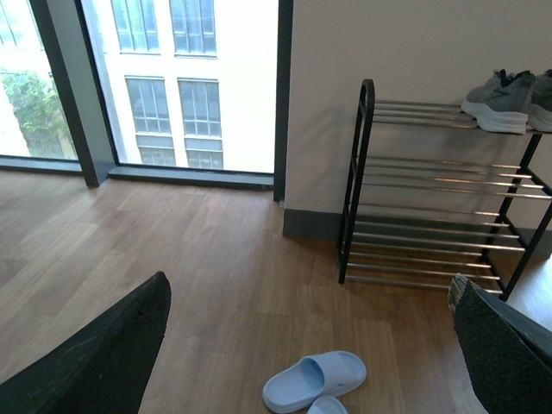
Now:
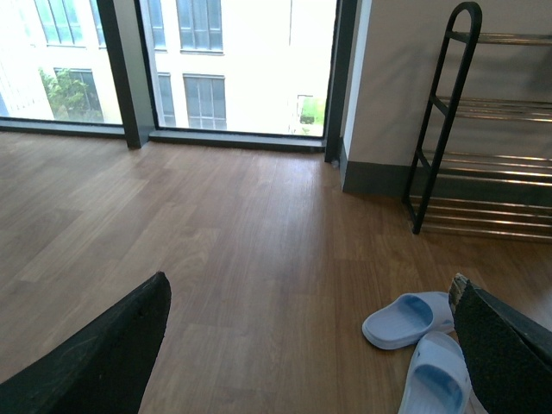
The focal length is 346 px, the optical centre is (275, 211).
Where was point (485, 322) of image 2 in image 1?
on the gripper
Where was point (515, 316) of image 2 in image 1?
on the gripper
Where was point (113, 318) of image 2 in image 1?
on the gripper
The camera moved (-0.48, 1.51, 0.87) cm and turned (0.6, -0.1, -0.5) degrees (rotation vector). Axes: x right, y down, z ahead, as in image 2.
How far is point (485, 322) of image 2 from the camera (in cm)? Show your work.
In image 1: it moves with the camera, so can't triangulate
Depth ≈ 8.3 cm
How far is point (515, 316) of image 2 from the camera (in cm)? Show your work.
In image 1: it moves with the camera, so can't triangulate
Depth ≈ 7.9 cm
